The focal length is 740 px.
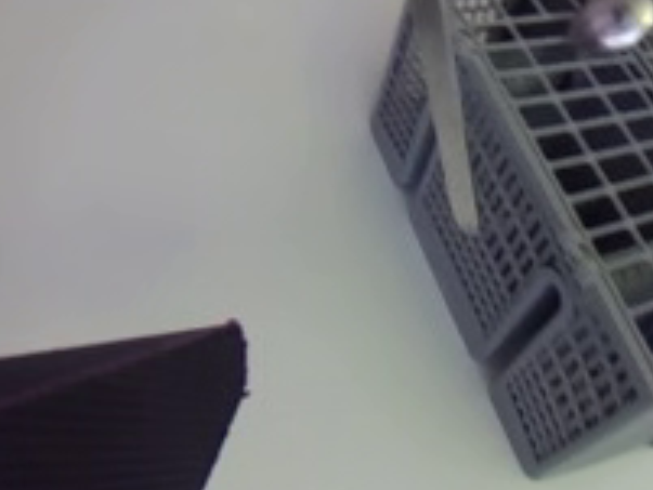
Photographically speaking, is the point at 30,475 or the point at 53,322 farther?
the point at 53,322

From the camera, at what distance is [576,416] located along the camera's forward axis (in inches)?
10.13

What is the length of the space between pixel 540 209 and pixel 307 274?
0.448 feet

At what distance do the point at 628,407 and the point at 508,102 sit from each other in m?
0.115

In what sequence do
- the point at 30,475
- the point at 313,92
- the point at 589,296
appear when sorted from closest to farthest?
1. the point at 30,475
2. the point at 589,296
3. the point at 313,92

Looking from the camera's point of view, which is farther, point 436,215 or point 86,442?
point 436,215

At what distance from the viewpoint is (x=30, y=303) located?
12.61 inches

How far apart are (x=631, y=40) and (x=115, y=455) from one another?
247 mm

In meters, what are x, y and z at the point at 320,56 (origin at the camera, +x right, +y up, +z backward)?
(-0.005, 0.108, -0.419)

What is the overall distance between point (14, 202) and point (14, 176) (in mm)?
16

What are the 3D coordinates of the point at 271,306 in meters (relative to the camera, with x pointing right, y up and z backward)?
(-0.026, -0.028, -0.337)

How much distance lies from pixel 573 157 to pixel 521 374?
9.5cm

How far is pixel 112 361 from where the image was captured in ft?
0.254

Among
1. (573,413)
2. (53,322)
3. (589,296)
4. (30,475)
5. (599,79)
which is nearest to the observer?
(30,475)

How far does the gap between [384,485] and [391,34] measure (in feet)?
0.879

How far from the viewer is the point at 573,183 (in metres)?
0.252

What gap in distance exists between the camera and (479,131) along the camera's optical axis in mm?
272

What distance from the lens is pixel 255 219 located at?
0.359 meters

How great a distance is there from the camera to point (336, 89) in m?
0.408

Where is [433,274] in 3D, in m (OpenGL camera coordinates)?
(0.051, -0.014, -0.354)

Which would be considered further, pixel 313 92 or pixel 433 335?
pixel 313 92

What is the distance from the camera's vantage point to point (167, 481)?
0.086 m

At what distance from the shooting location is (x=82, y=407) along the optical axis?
69mm
